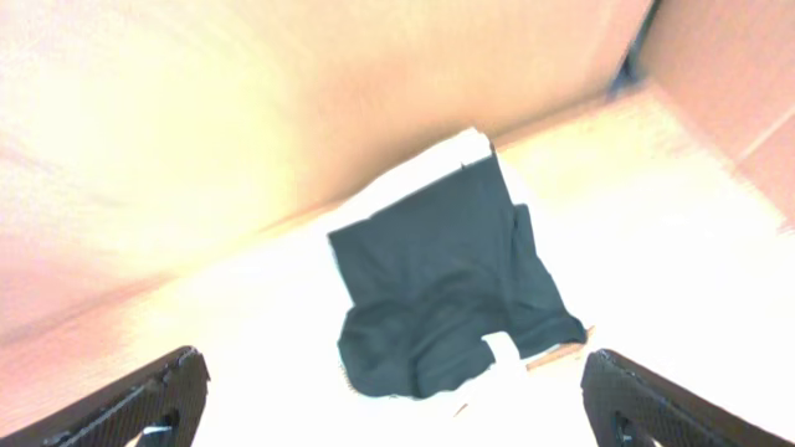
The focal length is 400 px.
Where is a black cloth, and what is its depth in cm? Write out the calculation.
Pixel: (449, 279)
Opposite edges: (339, 340), (534, 249)
Size in the image = √((534 - 339)² + (340 - 249)²) = 215 px
True size ≈ 22.4 cm
Distance from the camera = focal length × true size / size in the image = 400 × 22.4 / 215 = 41.7 cm
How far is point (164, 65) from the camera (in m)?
0.324
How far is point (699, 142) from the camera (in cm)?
53.6
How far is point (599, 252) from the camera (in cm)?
50.3
